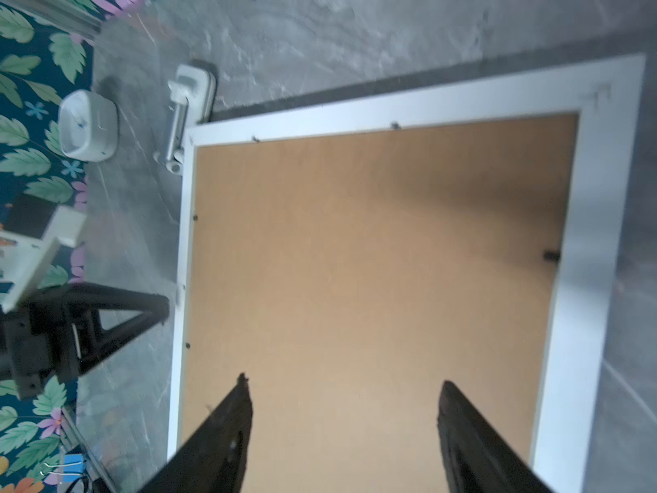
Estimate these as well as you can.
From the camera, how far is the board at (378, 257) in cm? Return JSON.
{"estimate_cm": 19.5}
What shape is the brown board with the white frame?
Rectangular
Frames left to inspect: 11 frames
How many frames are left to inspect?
11 frames
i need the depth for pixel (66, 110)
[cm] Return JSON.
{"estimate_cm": 45.8}
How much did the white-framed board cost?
Can't tell from the photo
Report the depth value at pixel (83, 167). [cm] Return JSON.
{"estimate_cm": 60.0}
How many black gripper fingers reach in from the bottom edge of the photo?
There are two black gripper fingers.
